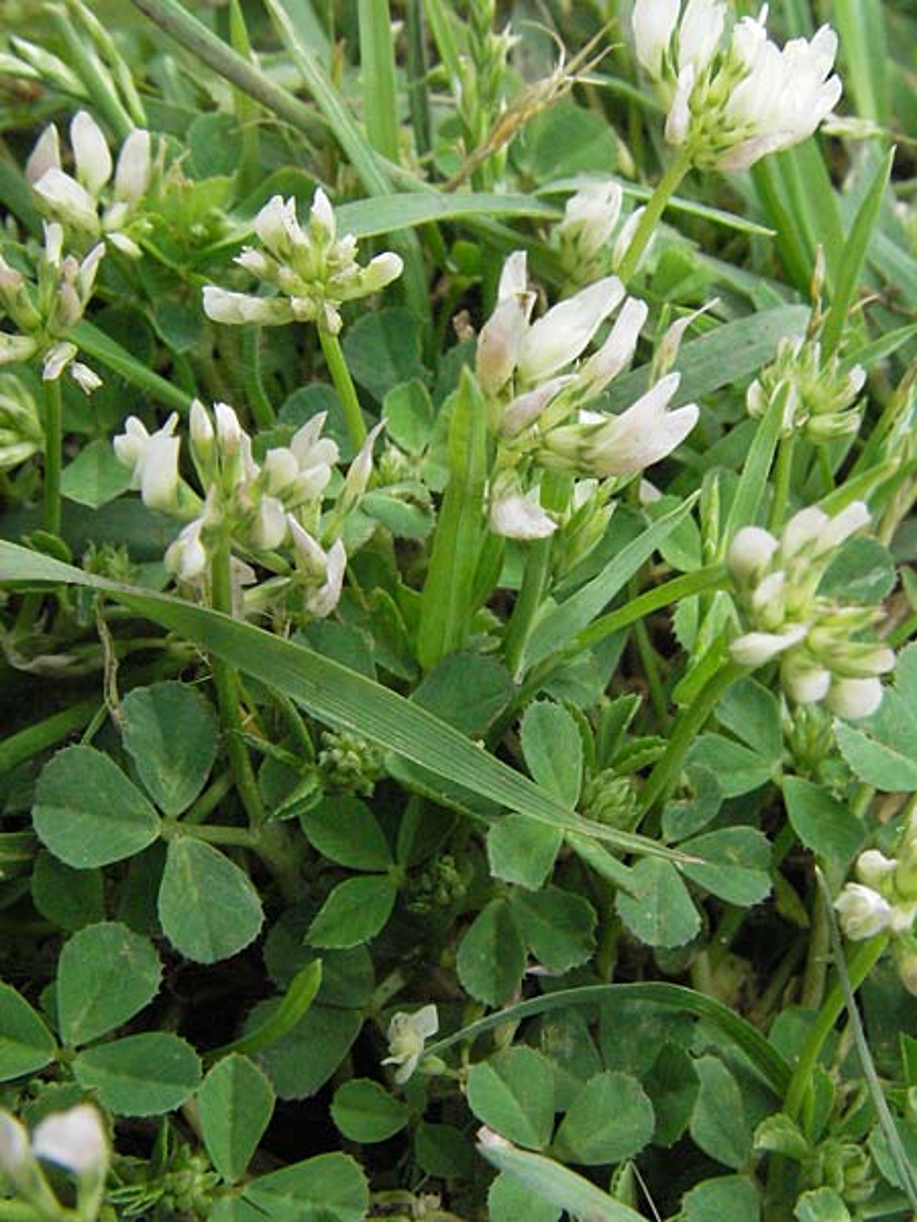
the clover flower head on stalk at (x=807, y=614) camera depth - 16.7 cm
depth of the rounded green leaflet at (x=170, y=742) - 18.7 cm
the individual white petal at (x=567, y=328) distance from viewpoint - 17.3 cm
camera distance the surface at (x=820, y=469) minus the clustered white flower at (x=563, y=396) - 4.6 cm
